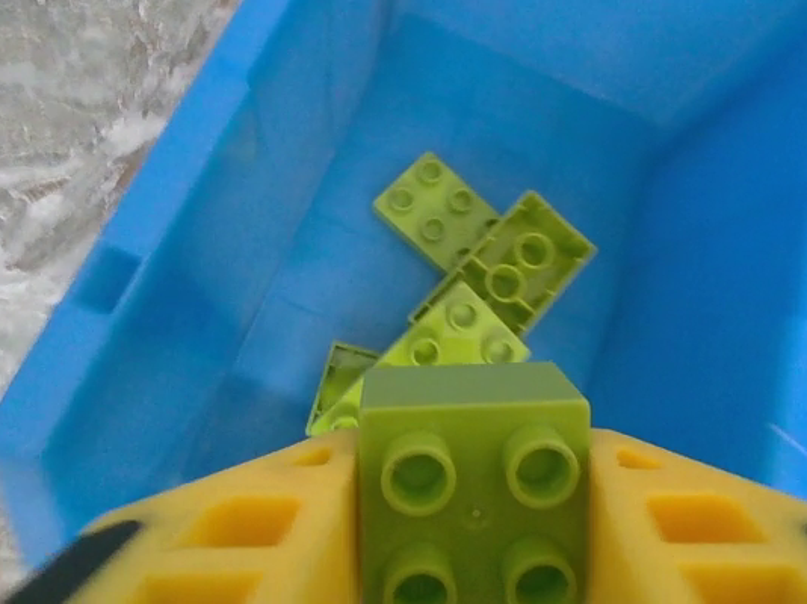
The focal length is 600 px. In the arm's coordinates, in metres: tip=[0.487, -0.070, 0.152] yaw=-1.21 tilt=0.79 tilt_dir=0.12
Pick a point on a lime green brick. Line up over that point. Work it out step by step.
Lime green brick: pixel (475, 476)
Going straight down, the gripper lands at: (472, 465)
Error right in the picture ~ -0.004 m
Error up in the picture ~ -0.001 m
Picture right, in the arm's axes = (cos(yaw), sin(yaw)) = (cos(-1.21), sin(-1.21)) = (0.353, -0.936)
Picture up, in the arm's axes = (-sin(yaw), cos(yaw)) = (0.936, 0.353)
Move = error right * picture right + error up * picture up = -0.004 * (0.353, -0.936) + (-0.001) * (0.936, 0.353) = (-0.002, 0.003) m
Target = tip + move = (0.487, -0.070) + (-0.002, 0.003) = (0.485, -0.067) m
Length of the move = sqrt((-0.002)**2 + 0.003**2) = 0.004 m
Lined up already (within 0.02 m)? 0.004 < 0.02, so yes
